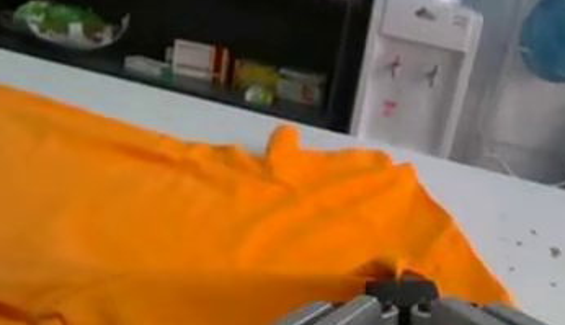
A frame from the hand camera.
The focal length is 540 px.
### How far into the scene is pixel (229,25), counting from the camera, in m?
About 1.896 meters.

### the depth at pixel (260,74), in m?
About 1.835 meters.

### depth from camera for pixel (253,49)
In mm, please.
About 1897 millimeters.

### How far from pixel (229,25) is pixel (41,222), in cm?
About 161.0 centimeters.

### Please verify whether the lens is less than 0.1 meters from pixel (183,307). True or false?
False.

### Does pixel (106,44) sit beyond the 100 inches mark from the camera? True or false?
False.

